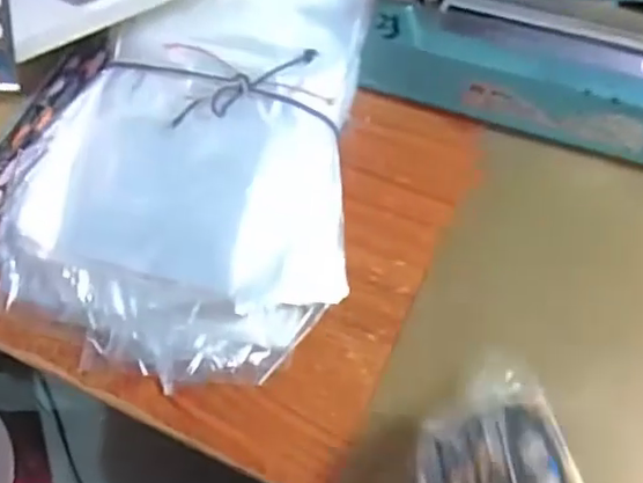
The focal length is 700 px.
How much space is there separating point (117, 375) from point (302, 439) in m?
0.14

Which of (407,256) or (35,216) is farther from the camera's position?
(407,256)

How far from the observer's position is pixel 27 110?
23.41 inches

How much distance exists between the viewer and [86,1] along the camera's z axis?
0.51 m

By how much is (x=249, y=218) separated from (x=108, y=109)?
14.1 cm

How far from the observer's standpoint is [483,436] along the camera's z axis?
0.40 metres

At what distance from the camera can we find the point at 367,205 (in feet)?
1.85

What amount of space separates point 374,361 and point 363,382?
0.02 metres

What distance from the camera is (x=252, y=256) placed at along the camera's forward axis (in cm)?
49.3

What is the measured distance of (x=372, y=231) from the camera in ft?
1.81

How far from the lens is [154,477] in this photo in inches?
37.01

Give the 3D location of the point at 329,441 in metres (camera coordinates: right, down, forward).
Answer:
(0.004, 0.134, 0.471)

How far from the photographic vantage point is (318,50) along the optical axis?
21.63 inches

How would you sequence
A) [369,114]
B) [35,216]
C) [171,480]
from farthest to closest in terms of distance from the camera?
1. [171,480]
2. [369,114]
3. [35,216]

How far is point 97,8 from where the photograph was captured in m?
0.51

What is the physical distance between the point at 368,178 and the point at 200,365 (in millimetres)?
202

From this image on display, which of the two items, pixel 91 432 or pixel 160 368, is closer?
pixel 160 368

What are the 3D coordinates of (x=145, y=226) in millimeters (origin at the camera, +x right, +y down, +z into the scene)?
(-126, -11, 492)

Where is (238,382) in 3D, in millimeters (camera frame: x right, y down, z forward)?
(-59, 100, 492)

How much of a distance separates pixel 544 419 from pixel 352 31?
33.0 cm

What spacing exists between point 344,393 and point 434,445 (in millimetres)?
91

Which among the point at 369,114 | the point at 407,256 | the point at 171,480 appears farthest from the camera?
the point at 171,480

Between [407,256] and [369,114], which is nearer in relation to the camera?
[407,256]
